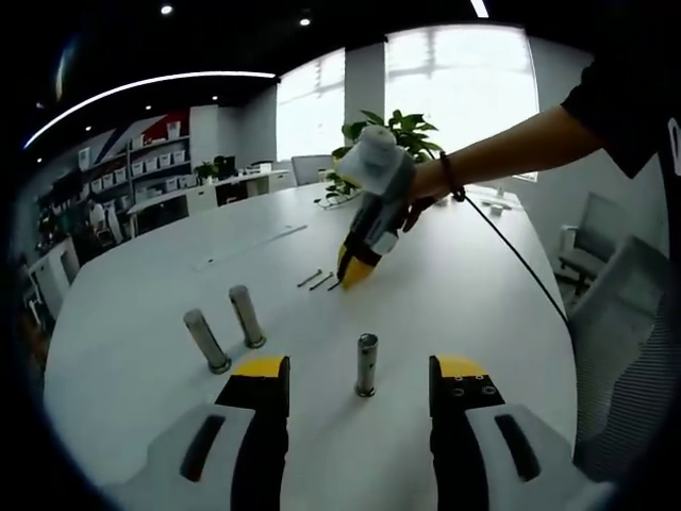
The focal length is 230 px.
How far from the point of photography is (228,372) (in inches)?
6.73

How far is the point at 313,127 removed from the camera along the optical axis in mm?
3234

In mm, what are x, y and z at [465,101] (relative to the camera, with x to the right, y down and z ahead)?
(1178, -1692, 1765)

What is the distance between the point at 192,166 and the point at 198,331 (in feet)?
17.869

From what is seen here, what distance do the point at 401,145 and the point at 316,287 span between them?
0.654 m

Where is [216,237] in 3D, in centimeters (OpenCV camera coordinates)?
(-36.0, -5.6, 50.2)

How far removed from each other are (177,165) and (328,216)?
510.0 cm

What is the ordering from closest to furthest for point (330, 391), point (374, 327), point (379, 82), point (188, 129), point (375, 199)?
point (330, 391) → point (374, 327) → point (375, 199) → point (379, 82) → point (188, 129)

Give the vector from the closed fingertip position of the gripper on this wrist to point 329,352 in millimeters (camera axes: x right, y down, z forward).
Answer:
(-29, 32, 89)

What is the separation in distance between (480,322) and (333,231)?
374 mm

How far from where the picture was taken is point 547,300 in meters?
0.255

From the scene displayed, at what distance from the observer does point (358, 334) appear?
0.227m

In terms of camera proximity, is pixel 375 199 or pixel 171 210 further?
pixel 171 210

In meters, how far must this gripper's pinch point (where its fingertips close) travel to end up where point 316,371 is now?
0.089

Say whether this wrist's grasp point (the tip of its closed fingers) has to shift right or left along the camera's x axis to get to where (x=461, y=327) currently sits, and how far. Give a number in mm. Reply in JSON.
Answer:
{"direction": "right", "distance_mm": 117}

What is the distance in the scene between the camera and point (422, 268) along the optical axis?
0.357 m

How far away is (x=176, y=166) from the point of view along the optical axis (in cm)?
342.7

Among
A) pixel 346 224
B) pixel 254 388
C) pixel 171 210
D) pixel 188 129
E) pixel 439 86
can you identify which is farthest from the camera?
pixel 188 129

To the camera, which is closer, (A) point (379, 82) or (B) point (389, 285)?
(B) point (389, 285)

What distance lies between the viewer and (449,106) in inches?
74.70

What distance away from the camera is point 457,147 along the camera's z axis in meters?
2.054

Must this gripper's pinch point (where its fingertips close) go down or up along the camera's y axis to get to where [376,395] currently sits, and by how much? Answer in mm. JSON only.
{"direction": "down", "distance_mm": 53}

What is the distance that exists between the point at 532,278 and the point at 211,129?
19.579ft

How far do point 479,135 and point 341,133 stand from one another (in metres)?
1.982

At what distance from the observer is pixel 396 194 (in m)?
0.236

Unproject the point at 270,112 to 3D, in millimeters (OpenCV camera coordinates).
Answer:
(-1750, -3038, 3693)
